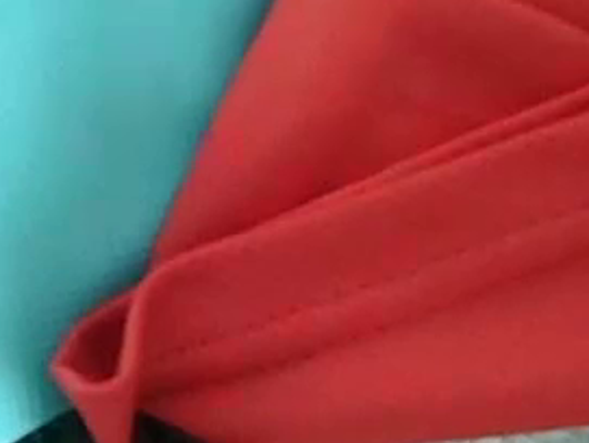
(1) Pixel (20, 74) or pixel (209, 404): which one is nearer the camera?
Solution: pixel (20, 74)
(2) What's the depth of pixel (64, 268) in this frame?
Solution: ~11.7 cm
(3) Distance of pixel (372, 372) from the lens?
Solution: ~14.0 cm
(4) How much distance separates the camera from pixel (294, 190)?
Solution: ~12.7 cm
